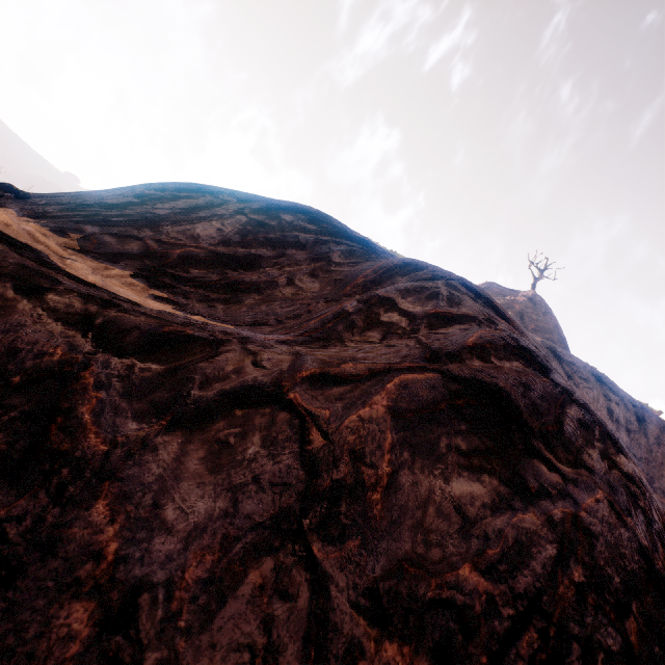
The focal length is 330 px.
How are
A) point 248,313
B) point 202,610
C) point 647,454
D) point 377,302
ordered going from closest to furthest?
point 202,610, point 377,302, point 248,313, point 647,454

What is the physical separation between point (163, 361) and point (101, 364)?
0.62 feet

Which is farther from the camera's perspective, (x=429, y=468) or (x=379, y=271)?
(x=379, y=271)

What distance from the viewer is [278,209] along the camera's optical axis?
5133 millimetres

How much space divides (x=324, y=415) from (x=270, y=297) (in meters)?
2.08

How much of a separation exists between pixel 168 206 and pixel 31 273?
4058 mm

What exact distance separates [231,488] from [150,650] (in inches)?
13.7

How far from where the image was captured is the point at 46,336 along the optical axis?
115cm

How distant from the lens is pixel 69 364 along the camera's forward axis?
1.10m

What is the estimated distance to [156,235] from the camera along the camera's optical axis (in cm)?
358

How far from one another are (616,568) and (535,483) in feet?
0.99

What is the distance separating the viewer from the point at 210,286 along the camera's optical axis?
3.10 meters

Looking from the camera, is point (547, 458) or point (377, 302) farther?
point (377, 302)

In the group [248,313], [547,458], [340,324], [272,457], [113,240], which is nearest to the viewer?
[272,457]

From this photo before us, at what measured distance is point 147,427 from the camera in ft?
3.32

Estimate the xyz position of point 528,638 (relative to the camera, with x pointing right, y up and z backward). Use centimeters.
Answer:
(48, -75, -82)

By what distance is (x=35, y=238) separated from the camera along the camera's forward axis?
1.92m

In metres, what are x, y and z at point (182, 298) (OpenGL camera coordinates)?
(-1.22, 0.27, -2.69)

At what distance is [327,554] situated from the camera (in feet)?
2.84

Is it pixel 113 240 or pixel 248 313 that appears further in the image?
pixel 113 240

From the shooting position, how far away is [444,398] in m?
1.32

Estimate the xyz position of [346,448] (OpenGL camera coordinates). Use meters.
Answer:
(0.05, -0.38, -1.08)

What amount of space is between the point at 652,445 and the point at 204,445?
66.3ft
